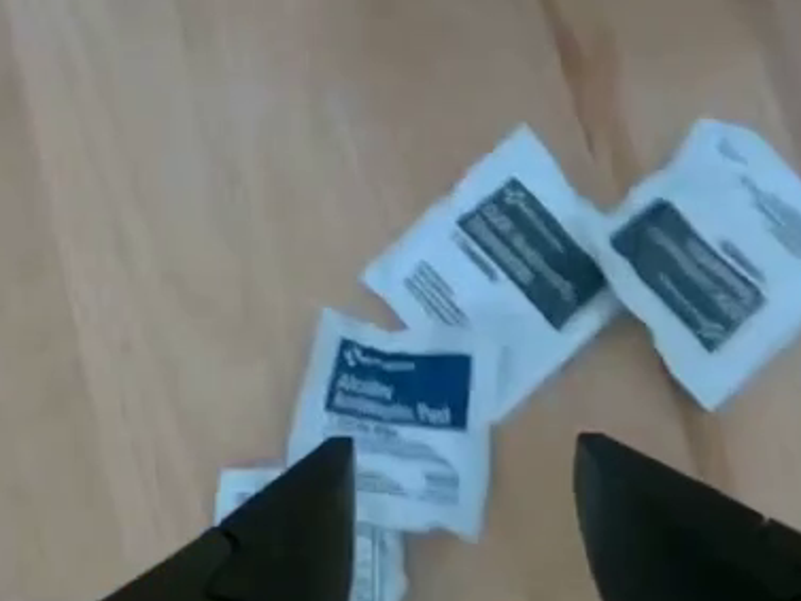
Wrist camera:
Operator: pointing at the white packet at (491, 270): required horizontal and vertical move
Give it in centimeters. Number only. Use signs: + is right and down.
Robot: +1.2, -1.4
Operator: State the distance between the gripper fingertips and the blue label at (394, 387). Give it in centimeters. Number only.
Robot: 5.7
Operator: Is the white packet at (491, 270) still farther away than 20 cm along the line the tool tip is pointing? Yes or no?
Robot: no
